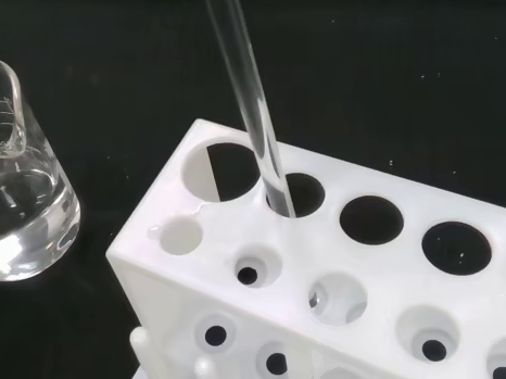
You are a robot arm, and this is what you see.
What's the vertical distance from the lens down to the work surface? 29.0 cm
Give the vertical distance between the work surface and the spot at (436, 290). 8.8 cm
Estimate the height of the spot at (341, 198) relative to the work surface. 8.9 cm
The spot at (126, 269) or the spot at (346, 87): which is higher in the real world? the spot at (126, 269)
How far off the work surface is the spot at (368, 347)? 8.8 cm
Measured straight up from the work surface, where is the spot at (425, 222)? 8.8 cm
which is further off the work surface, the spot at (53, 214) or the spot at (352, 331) the spot at (352, 331)
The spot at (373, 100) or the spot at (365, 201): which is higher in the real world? the spot at (365, 201)
